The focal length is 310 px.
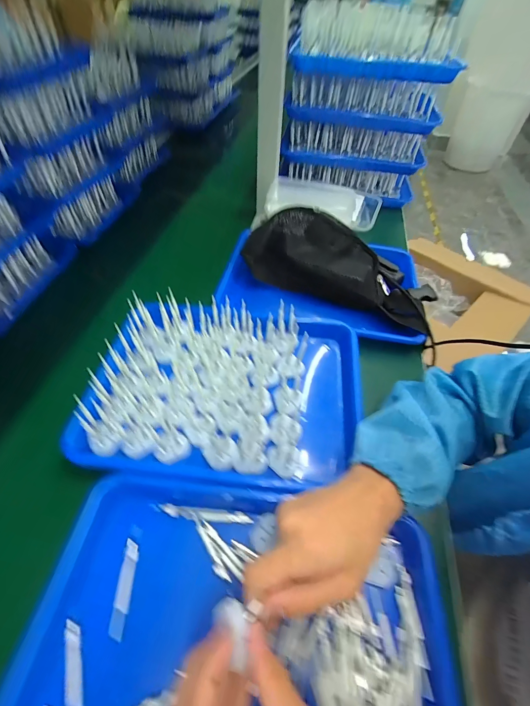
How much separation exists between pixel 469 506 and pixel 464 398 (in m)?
0.111

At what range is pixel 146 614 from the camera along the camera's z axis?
0.893 feet

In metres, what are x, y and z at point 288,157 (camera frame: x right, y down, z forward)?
(0.055, -0.458, 0.746)

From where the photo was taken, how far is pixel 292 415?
0.386 metres

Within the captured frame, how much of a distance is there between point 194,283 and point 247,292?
39.3 centimetres

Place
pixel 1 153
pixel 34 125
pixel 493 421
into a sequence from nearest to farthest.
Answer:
pixel 493 421
pixel 1 153
pixel 34 125

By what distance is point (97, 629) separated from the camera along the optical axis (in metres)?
0.264

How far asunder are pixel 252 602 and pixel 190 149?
1.295 meters

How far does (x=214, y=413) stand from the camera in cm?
38.3

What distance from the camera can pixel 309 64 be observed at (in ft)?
1.959

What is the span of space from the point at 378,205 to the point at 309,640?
30.11 inches

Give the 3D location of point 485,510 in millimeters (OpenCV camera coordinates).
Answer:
(207, 149, 292)

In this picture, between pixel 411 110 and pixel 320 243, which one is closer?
pixel 320 243

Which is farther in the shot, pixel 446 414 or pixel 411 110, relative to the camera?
pixel 411 110

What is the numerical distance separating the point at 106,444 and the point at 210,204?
0.656 m

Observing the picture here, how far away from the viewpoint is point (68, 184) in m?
0.598

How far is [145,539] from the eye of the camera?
0.307 meters

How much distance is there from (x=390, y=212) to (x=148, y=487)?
772 mm

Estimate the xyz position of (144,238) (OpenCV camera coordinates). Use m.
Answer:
(-0.346, -0.326, 0.902)

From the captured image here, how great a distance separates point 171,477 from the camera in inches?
12.62

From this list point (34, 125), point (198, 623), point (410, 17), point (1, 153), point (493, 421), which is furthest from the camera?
point (410, 17)

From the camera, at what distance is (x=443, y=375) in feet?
1.214

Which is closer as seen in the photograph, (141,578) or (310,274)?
(141,578)
